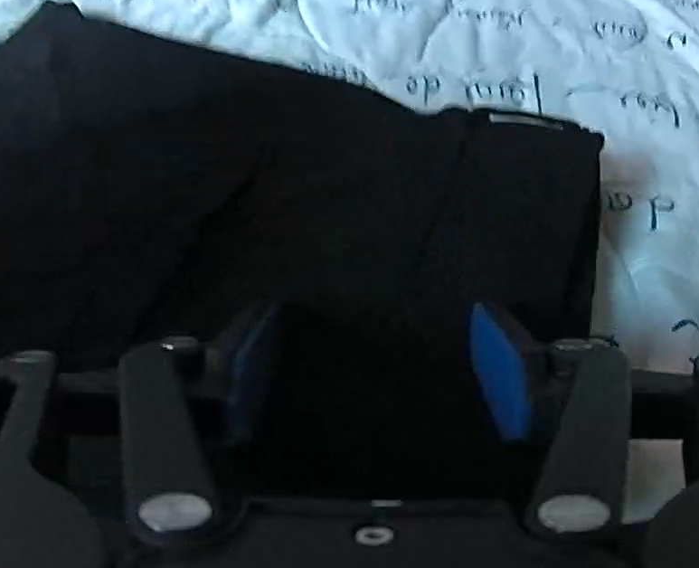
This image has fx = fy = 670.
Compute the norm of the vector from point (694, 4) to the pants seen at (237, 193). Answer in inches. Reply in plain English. The direct distance between point (694, 4) and the pants seen at (237, 193) works out to 12.0 inches.
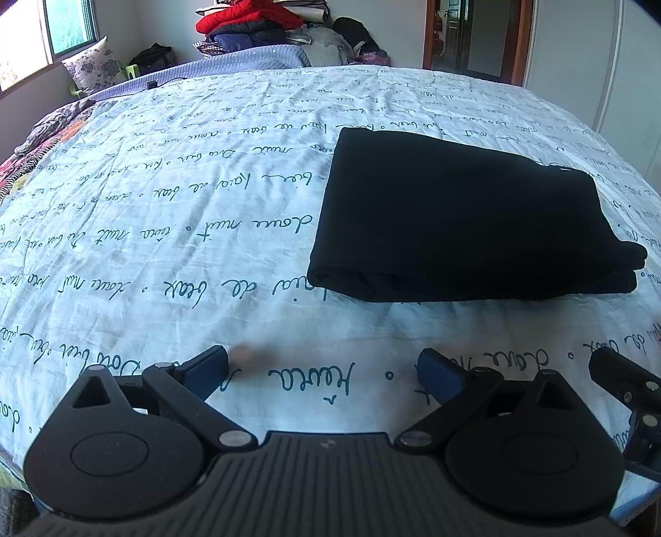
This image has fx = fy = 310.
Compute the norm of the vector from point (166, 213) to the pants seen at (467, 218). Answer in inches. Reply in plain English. The direct distance between point (166, 213) and the pants seen at (467, 218) works out to 10.2 inches.
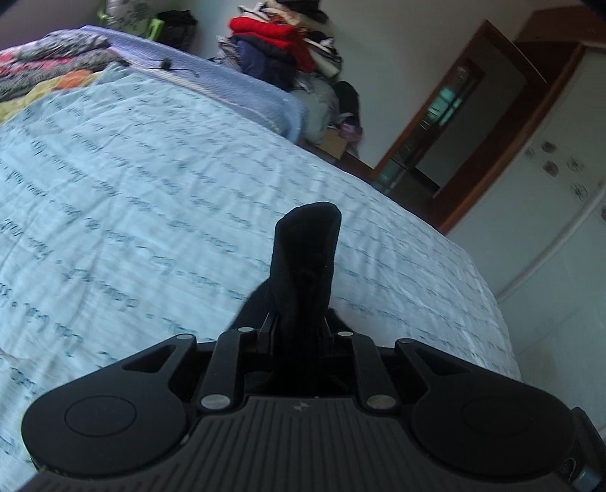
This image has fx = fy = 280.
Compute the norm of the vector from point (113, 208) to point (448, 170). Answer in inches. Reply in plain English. The direct distance between point (113, 208) and point (448, 170) works out to 169.4 inches.
